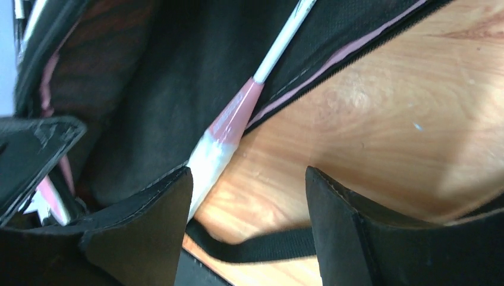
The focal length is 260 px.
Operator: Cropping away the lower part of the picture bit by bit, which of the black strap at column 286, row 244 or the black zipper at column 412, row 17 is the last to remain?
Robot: the black zipper
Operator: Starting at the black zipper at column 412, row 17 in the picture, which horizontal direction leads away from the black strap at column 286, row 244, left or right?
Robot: right
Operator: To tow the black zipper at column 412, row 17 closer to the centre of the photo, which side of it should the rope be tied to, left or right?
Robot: left
